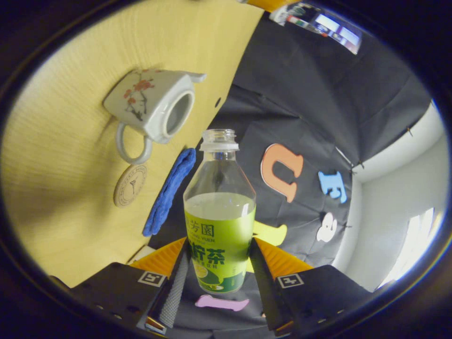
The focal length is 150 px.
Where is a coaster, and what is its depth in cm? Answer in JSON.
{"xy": [131, 181], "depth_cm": 23.3}
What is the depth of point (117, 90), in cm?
9.4
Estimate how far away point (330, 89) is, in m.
0.68
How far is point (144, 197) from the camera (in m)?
0.36
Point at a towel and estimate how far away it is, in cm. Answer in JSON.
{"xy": [185, 160], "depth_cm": 54.9}
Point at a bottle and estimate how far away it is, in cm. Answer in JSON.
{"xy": [219, 197], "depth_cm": 10.7}
